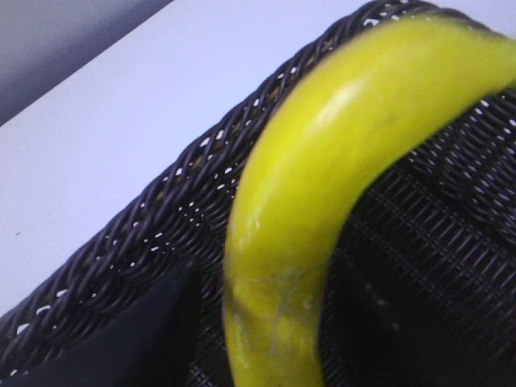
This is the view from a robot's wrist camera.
the black basket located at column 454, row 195 left or right of hand = right
TCP to the black basket along tool axis (meters) = 0.109
